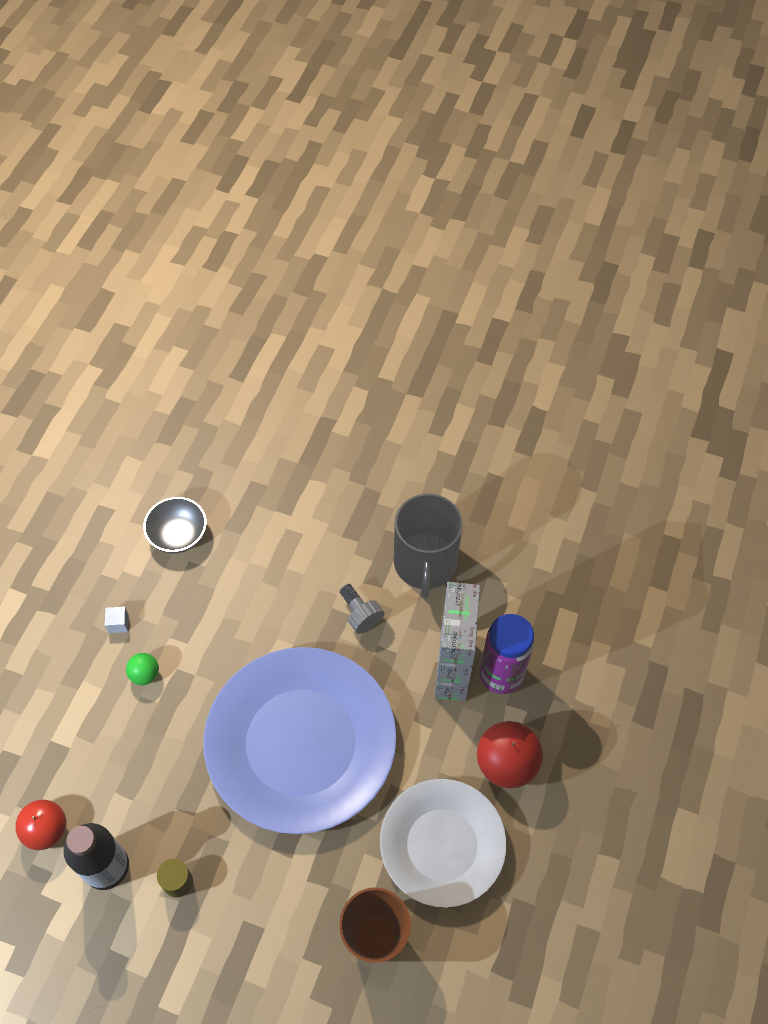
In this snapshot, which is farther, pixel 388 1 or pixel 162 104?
pixel 388 1

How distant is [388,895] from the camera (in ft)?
4.224

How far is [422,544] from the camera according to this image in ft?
5.226

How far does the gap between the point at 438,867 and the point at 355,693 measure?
246 mm

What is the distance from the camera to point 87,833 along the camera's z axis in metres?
1.255

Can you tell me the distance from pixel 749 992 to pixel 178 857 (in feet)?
2.295

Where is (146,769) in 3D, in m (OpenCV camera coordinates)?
(-0.305, 0.331, 1.432)

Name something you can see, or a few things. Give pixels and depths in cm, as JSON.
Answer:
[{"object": "box", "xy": [457, 641], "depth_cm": 133.5}, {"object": "mug", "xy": [428, 533], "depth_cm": 160.2}]

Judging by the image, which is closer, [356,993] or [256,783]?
[356,993]

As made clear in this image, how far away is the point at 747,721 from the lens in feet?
4.821

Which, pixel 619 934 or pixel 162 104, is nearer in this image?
pixel 619 934

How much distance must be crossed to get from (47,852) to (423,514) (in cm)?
65.4

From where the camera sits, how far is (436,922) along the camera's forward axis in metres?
1.342

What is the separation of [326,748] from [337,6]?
1499 mm

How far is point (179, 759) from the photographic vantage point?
1439 millimetres

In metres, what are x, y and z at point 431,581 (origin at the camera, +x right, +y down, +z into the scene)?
(0.066, 0.096, 1.542)

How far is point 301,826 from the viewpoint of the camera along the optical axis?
1377 millimetres

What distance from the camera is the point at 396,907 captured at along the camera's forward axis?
1297mm
